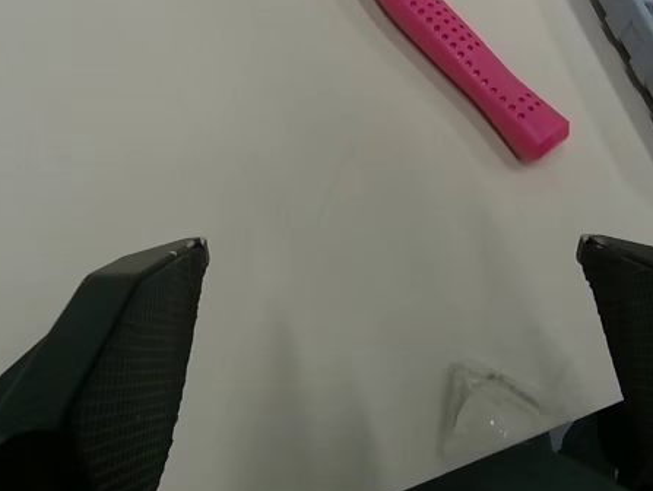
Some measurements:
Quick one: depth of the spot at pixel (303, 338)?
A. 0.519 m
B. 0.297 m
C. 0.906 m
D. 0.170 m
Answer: D
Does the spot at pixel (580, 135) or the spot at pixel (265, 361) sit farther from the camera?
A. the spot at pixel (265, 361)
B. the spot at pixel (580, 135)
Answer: B
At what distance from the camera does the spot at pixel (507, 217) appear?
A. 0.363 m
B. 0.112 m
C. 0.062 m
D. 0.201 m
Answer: D
